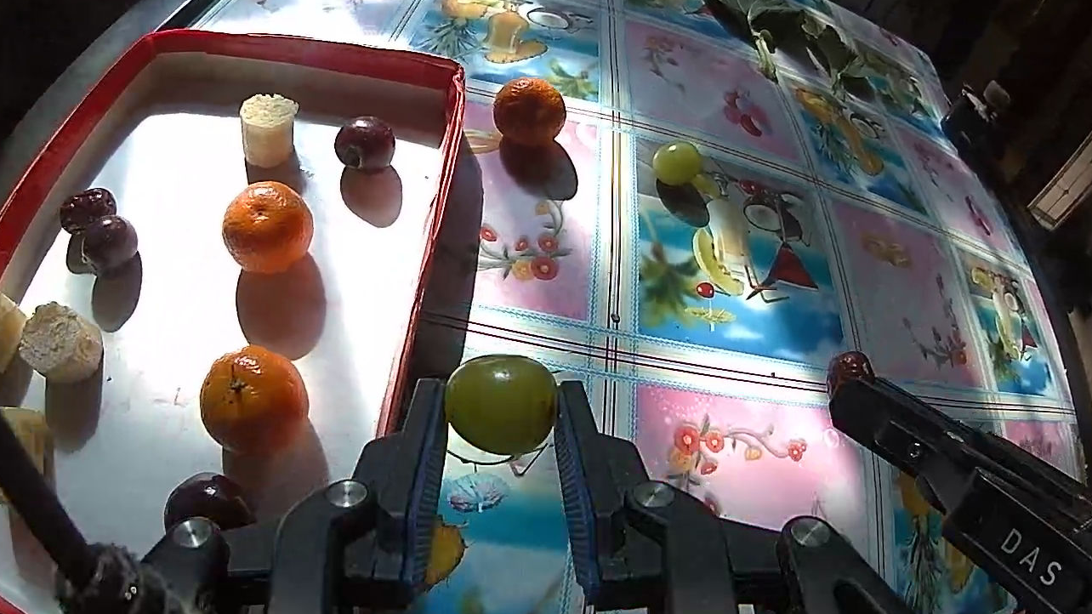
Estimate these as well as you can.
> If the two objects were actually the same size, which would look bigger in the image, the green grape seen at (x=498, y=400) or the orange seen at (x=267, y=224)?
the green grape
> If I push the dark plum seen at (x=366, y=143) from its right side, will it move away from the centre or toward the centre of the photo?
away from the centre
> If you cropped rows off the bottom of the photo one at a time, which of the green grape seen at (x=498, y=400) or the dark plum would disappear first?
the green grape
> Imagine showing someone this image flipped left-to-right; which object would they see farther right, the orange seen at (x=267, y=224) or the green grape seen at (x=498, y=400)?
the orange
